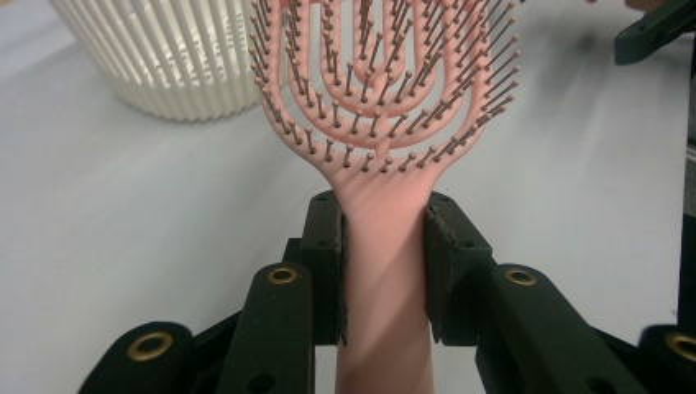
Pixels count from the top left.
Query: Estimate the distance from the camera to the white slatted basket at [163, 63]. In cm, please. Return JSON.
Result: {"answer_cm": 18.5}
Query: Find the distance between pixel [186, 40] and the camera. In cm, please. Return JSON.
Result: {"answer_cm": 17.6}
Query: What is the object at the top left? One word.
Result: Basket
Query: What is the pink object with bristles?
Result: It is a pink hairbrush with a vented, looped head.
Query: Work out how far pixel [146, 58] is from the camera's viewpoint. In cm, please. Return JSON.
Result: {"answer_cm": 18.2}
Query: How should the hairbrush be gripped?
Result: By the handle, away from the bristles.
